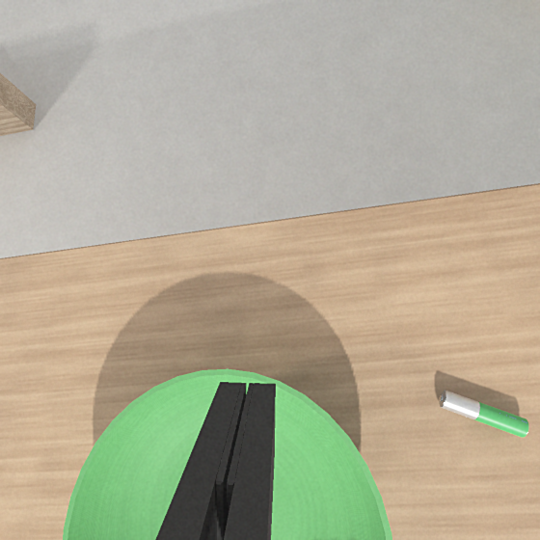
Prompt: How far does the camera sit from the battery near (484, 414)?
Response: 19.8 centimetres

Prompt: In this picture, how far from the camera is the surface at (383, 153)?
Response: 112.1 centimetres

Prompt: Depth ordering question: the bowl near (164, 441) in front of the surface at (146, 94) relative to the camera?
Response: yes

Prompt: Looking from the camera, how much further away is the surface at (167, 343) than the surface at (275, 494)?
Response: 3.9 centimetres

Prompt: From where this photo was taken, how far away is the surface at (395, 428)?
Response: 21.3 centimetres

